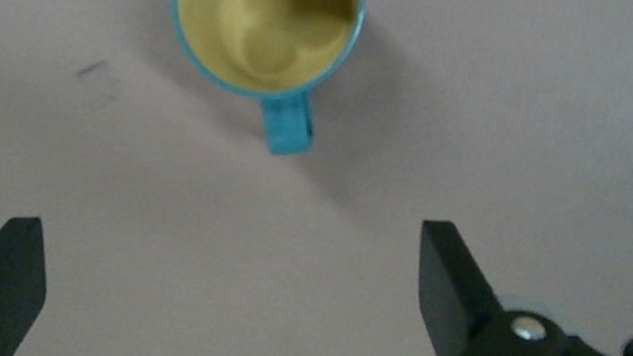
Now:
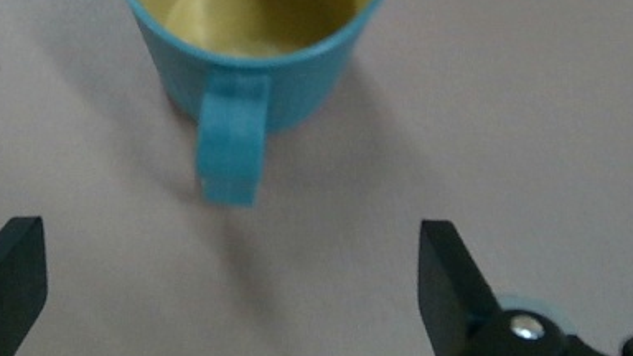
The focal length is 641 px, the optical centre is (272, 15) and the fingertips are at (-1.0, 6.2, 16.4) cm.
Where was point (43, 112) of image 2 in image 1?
[158, 105]
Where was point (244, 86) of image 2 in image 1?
[286, 102]
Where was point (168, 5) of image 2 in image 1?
[220, 9]
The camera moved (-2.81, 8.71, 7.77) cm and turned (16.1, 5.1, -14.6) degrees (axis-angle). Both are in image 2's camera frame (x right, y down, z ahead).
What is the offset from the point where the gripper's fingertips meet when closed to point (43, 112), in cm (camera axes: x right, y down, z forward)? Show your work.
Same point in image 1: (158, 105)
Lens distortion: small
Corrected for the turn = (158, 105) rotated by (-16.1, -5.1, 14.6) degrees = (41, 260)
Parallax in y = 260 - 112 = 148 px
Pixels from centre = 260 - 15 = 245 px
Depth = (focal length * move down - pixels from centre * move ahead) / parallax = (641 * 8.71 - 245 * 7.77) / 148 = (5583.11 - 1903.65) / 148 = 3679.46 / 148 = 24.9 cm
Right of the camera = (x - centre x) * depth / focal length = (43 - 272) * 24.9 / 641 = -8.9 cm
Down from the camera = (y - centre y) * depth / focal length = (112 - 15) * 24.9 / 641 = 3.8 cm
From the fingertips = (right, down, depth) - fingertips = (-8.9, 3.8, 24.9) - (-1.0, 6.2, 16.4) = (-7.9, -2.4, 8.5) cm
Is that point where the fingertips would close? no
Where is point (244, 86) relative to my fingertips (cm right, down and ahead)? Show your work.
Same point in image 1: (286, 102)
Lens distortion: small
Corrected for the turn = (286, 102) rotated by (-16.1, -5.1, 14.6) degrees = (179, 290)
Parallax in y = 290 - 86 = 204 px
Pixels from centre = 290 - 15 = 275 px
Depth = (focal length * move down - pixels from centre * move ahead) / parallax = (641 * 8.71 - 275 * 7.77) / 204 = (5583.11 - 2136.75) / 204 = 3446.36 / 204 = 16.9 cm
Right of the camera = (x - centre x) * depth / focal length = (244 - 272) * 16.9 / 641 = -0.7 cm
Down from the camera = (y - centre y) * depth / focal length = (86 - 15) * 16.9 / 641 = 1.9 cm
From the fingertips = (right, down, depth) - fingertips = (-0.7, 1.9, 16.9) - (-1.0, 6.2, 16.4) = (0.3, -4.3, 0.5) cm
Is that point where the fingertips would close? no
